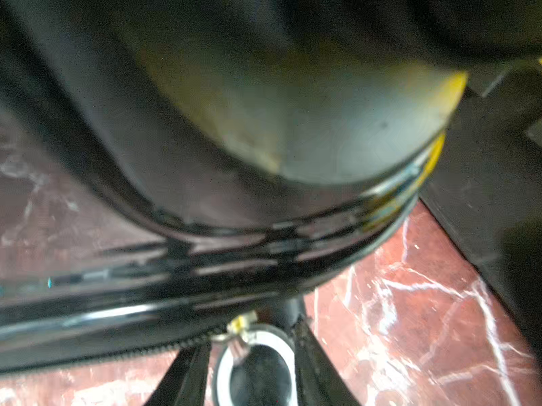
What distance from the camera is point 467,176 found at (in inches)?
7.77

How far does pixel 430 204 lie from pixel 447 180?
32 mm

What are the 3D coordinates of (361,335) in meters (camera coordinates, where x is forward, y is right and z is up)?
(0.186, 0.069, -0.096)

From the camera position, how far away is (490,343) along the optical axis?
19.4 cm

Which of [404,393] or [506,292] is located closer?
[404,393]

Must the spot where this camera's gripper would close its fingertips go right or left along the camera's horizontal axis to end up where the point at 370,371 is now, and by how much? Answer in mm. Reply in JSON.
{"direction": "right", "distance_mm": 80}

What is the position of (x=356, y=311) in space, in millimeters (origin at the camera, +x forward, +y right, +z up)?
(193, 67, -82)

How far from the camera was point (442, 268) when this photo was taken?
218 millimetres

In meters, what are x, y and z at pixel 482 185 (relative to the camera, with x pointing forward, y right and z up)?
(0.191, 0.160, 0.013)

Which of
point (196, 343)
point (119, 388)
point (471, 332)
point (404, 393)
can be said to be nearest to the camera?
point (196, 343)

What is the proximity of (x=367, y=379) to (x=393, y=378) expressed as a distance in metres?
0.019

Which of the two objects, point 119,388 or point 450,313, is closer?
point 119,388

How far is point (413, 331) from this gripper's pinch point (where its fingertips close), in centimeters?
15.9

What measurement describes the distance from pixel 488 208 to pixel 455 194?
0.023m

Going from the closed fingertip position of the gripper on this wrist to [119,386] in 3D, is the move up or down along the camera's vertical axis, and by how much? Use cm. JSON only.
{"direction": "down", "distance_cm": 7.1}

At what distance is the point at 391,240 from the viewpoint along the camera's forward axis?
0.225 metres

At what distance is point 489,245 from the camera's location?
0.201 metres

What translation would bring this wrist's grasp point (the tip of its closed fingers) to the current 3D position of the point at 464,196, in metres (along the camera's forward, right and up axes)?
(0.110, 0.167, 0.055)

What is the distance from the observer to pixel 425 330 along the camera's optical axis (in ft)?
0.633

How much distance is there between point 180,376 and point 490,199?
0.233 m

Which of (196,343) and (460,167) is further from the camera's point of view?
(460,167)

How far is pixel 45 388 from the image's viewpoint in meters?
0.146

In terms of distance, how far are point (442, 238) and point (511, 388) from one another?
0.345 feet

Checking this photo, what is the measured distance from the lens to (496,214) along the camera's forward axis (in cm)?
18.9

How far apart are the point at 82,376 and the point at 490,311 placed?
1.045 feet

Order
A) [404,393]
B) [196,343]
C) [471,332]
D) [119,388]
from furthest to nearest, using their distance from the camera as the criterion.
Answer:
[471,332]
[404,393]
[119,388]
[196,343]

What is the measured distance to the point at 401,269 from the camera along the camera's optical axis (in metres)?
0.213
